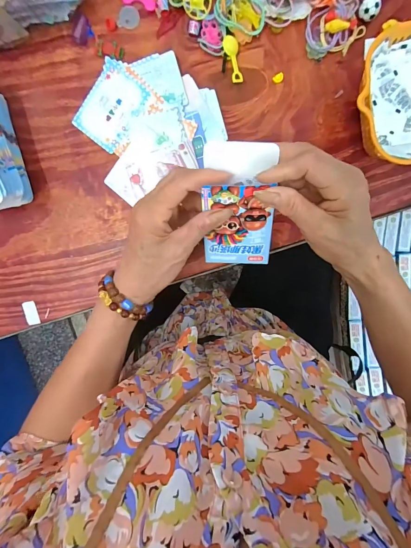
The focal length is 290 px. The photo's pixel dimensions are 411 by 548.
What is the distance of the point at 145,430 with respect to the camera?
0.201m

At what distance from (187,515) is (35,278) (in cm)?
33.8

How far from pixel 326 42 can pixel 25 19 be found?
0.346m

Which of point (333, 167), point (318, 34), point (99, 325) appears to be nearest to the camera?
point (333, 167)

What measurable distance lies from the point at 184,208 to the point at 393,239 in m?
0.378

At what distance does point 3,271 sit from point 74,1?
329 mm

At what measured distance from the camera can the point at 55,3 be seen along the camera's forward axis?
12.55 inches

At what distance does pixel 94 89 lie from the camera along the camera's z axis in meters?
0.352

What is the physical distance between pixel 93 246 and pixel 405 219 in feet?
1.582

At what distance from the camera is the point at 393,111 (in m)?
0.323

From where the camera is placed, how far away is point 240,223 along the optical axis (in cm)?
27.4

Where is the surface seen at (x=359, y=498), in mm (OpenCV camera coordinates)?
(85, 125, 161)

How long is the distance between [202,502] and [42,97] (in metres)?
0.446

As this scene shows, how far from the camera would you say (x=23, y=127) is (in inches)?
14.32

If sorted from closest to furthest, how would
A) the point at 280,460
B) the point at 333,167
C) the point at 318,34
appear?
the point at 280,460 → the point at 333,167 → the point at 318,34

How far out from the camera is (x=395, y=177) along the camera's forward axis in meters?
0.363

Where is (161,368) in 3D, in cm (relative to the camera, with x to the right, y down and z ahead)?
(-4.4, 9.5, 29.0)

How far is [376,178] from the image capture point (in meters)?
0.370

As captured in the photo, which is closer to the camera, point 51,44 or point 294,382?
point 294,382

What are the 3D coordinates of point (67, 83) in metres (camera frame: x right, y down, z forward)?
(-0.170, -0.234, 0.357)

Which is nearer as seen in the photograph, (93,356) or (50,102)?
(93,356)

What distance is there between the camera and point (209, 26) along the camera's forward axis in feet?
1.092

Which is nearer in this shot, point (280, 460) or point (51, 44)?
point (280, 460)
